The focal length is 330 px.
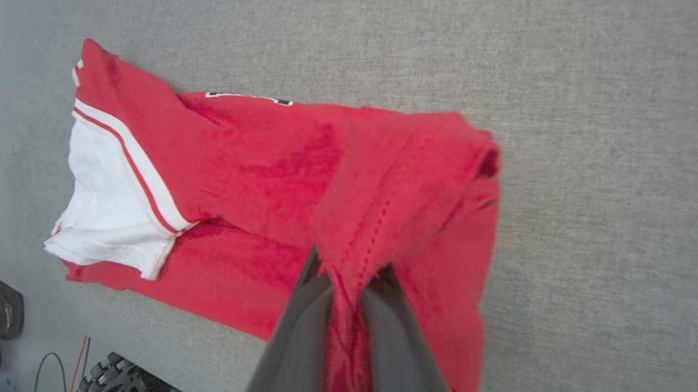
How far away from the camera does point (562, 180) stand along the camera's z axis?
14.6 centimetres

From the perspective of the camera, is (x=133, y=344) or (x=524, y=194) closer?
(x=524, y=194)

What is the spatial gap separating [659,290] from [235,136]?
0.720 ft

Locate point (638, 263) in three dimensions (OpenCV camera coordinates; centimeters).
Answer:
(11.8, 2.8, 13.4)

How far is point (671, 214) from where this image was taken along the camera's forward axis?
13.2 cm

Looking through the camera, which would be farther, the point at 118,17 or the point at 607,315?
the point at 118,17

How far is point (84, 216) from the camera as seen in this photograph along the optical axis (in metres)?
0.242

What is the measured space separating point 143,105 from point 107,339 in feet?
0.678

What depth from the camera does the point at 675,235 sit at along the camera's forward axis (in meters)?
0.131

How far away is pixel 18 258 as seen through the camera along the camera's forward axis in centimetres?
33.9

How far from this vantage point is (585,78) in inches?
5.80

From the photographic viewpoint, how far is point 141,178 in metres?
0.213

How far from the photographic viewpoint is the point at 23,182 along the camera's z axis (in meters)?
0.329

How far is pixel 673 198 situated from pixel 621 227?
0.072ft

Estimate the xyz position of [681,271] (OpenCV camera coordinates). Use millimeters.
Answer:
(132, 30, 129)

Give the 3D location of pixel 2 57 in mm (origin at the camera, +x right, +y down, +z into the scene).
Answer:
(-449, -181, 387)

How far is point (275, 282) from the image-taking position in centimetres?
18.8

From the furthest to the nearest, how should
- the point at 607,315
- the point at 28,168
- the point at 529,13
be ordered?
the point at 28,168 > the point at 529,13 > the point at 607,315

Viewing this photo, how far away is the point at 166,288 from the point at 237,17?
19.7cm

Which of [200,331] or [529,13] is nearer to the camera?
[529,13]

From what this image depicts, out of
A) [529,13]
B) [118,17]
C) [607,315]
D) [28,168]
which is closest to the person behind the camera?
[607,315]

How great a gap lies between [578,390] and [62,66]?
0.477 m

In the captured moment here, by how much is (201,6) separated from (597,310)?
306 millimetres
